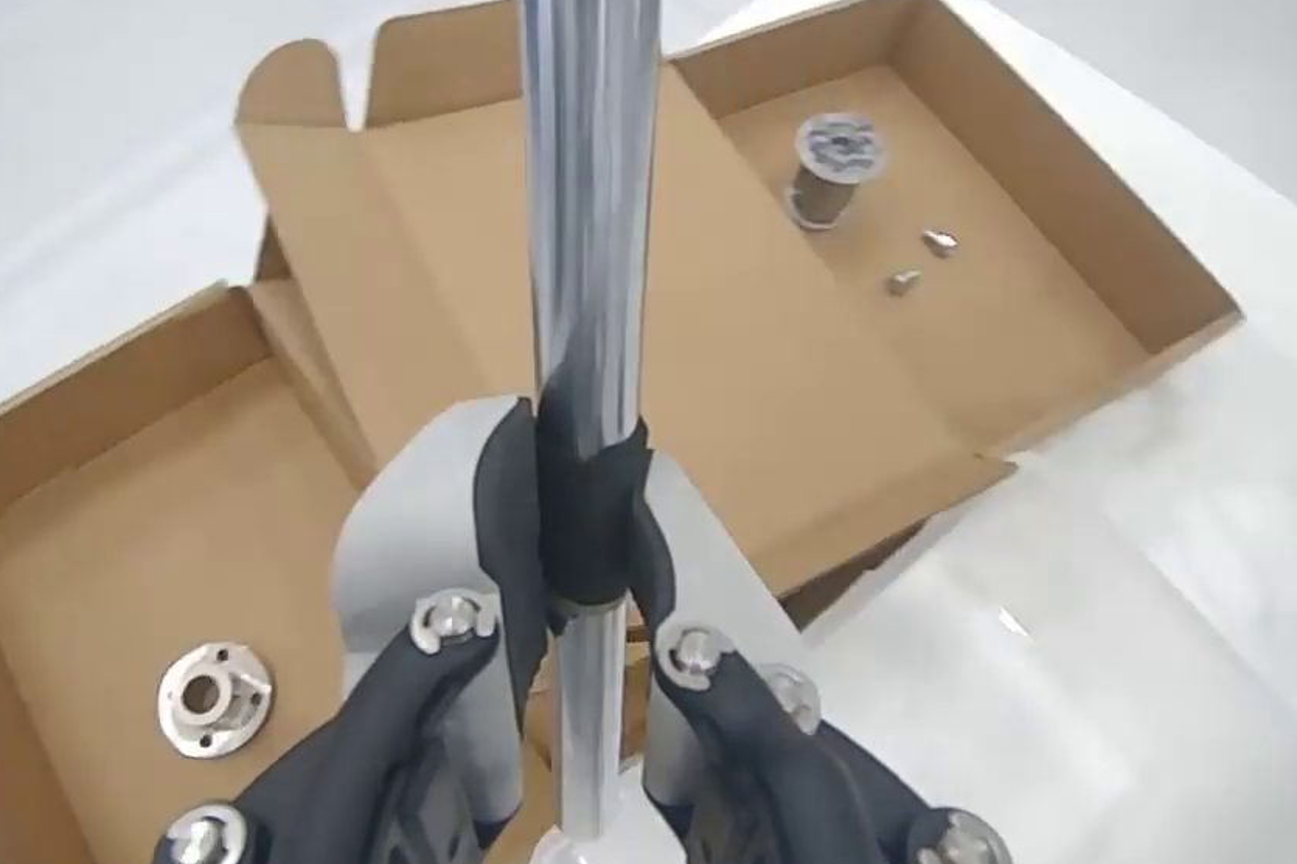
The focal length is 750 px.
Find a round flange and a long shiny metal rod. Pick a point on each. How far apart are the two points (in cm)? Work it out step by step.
Round flange: pixel (216, 698), depth ≈ 38.2 cm
Long shiny metal rod: pixel (589, 30), depth ≈ 8.6 cm
Offset across the image ≈ 24.5 cm
Depth offset = 38.2 - 8.6 = 29.6 cm
Straight-line distance = √(offset across the image² + depth offset²) = √(24.5² + 29.6²) = 38.4 cm
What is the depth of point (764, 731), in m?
0.082
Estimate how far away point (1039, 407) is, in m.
0.450
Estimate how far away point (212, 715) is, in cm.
36.1
